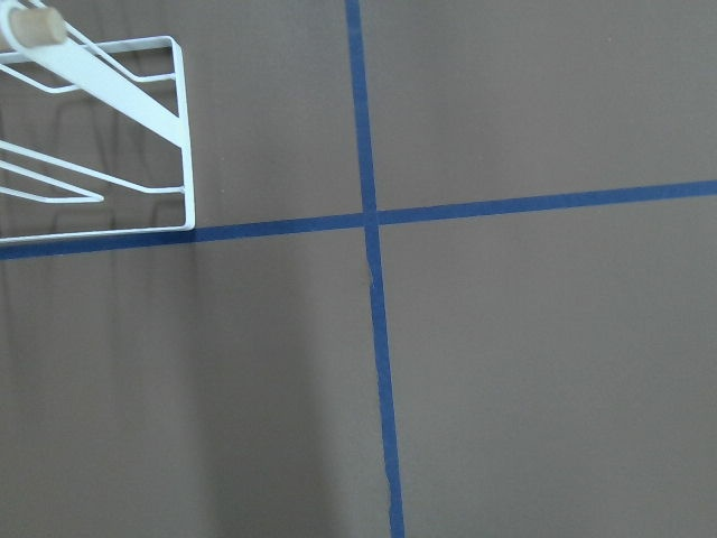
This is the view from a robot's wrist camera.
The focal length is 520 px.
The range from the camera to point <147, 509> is 367 mm.
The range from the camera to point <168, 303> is 365 mm.
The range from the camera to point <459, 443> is 360 mm.
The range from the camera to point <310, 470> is 363 mm.
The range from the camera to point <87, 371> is 368 mm.
